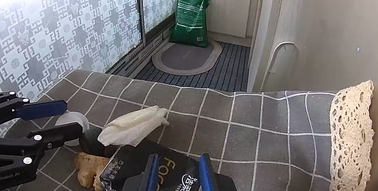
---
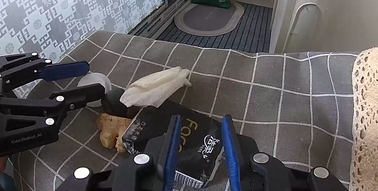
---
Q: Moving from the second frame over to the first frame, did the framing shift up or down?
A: up
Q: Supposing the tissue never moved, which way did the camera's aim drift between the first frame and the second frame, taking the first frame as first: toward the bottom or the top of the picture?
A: the bottom
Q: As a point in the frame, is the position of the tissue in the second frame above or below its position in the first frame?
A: above
